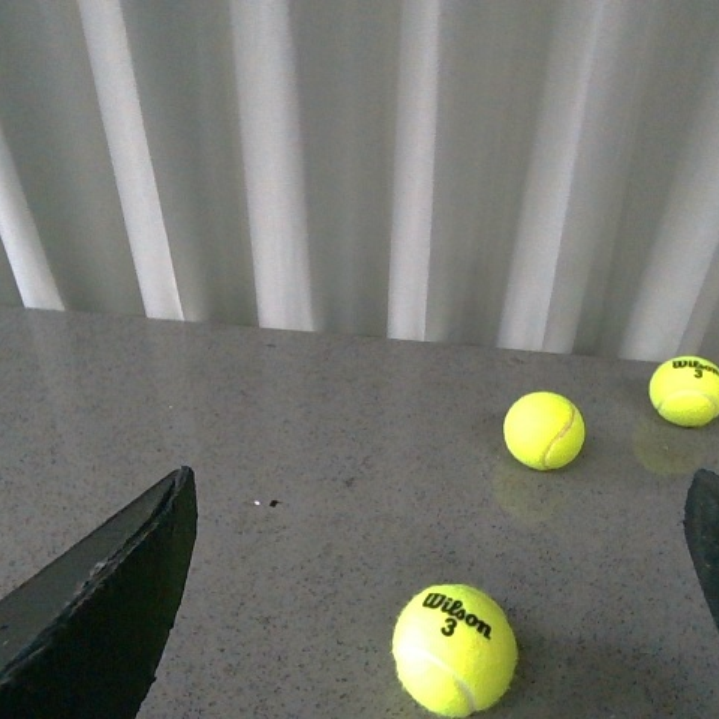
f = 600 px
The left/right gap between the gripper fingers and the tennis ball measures 1 in to the right.
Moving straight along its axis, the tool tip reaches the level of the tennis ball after 5 in.
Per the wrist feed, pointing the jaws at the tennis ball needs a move down.
